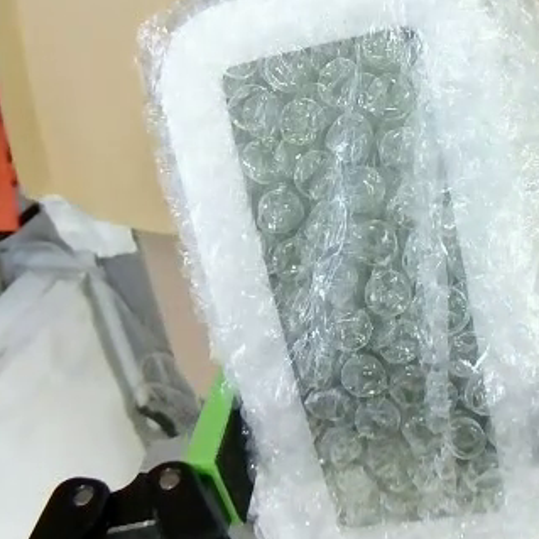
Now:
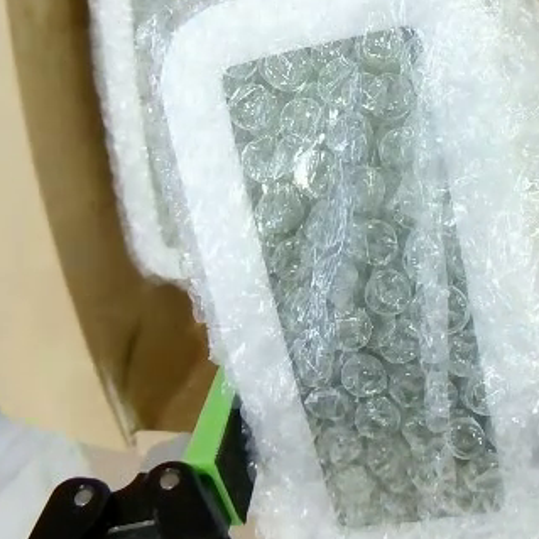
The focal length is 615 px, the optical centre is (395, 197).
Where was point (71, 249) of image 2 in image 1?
hidden
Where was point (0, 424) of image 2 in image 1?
[15, 295]
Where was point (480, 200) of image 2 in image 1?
moved
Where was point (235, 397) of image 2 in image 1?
on the gripper
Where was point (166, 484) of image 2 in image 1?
on the gripper
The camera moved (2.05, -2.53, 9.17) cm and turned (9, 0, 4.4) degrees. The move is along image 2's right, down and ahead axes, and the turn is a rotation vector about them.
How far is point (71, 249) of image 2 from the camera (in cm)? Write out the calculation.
Match in image 1: hidden, so can't triangulate
Estimated depth ≈ 20.9 cm
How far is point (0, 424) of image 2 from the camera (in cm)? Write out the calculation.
Match in image 1: (15, 295)
Lens distortion: too large to triangulate
Estimated depth ≈ 137.0 cm
